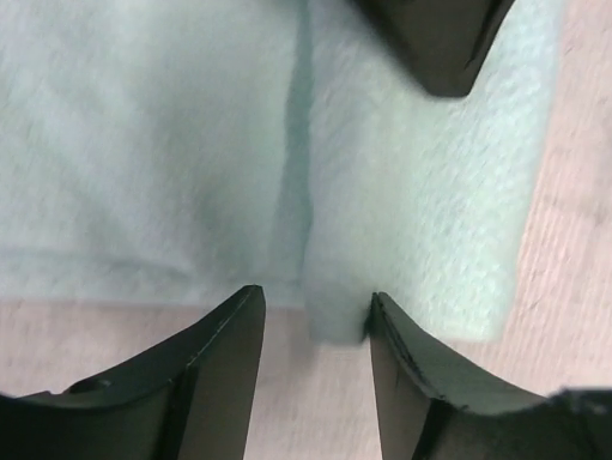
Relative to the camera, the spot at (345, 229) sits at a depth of 14.6 cm.
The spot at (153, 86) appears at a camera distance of 14.2 cm.
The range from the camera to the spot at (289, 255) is 16.1 cm.
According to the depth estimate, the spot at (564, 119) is 17.9 cm from the camera.
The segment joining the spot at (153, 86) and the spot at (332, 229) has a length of 6.8 cm.
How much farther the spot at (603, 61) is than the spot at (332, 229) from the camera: 3.1 cm.
